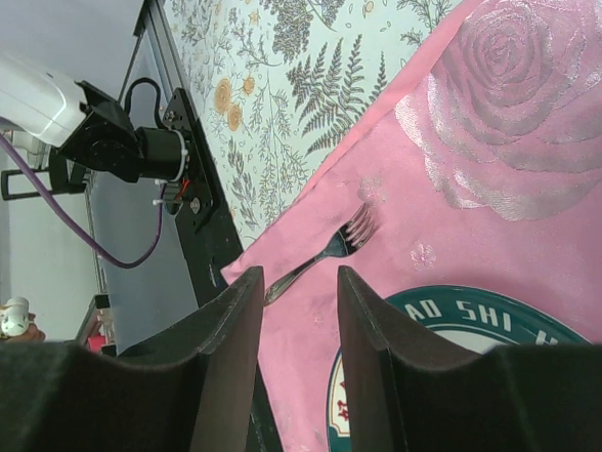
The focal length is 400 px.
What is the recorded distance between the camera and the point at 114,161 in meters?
0.436

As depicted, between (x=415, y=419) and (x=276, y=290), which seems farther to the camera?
(x=276, y=290)

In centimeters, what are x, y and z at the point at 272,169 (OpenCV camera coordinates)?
(-2.6, -5.2, 37.5)

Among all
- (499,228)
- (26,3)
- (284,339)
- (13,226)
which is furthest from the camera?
(13,226)

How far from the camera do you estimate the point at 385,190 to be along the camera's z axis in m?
0.264

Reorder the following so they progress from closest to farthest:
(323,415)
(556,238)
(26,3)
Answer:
1. (556,238)
2. (323,415)
3. (26,3)

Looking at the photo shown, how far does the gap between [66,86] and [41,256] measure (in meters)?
2.154

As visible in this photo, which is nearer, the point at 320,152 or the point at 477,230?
the point at 477,230

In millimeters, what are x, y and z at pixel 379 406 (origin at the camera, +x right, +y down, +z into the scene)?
(13, 30, 67)

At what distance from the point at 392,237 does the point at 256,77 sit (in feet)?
0.759

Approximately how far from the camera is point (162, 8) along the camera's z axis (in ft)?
1.986

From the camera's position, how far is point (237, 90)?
0.429 meters

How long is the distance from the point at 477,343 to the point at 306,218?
0.504 feet

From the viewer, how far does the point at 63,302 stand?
2.135 metres

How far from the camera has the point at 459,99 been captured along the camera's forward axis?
219 mm

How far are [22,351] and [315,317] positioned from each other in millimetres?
295

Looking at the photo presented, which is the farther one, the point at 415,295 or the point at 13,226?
the point at 13,226

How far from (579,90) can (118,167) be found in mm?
424

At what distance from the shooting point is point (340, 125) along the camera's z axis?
12.10 inches

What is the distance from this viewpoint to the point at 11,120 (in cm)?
37.4

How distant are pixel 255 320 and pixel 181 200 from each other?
17.22 inches

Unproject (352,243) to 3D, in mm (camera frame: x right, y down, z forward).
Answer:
(37, 13, 292)

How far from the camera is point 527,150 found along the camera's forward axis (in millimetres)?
192
